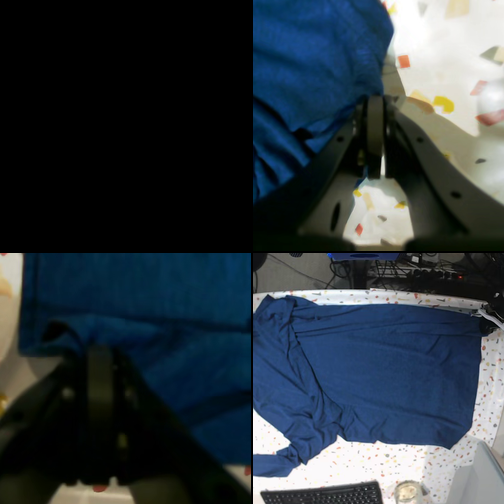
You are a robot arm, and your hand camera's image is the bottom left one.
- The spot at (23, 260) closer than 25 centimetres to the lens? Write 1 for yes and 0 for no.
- 1
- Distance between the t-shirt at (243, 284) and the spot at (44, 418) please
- 15.2 centimetres.
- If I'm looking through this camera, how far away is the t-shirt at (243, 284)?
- 19.3 centimetres.
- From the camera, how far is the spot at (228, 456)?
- 18.0 centimetres.
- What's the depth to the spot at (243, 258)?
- 19.2 centimetres.
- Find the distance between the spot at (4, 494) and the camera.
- 6.6 centimetres.
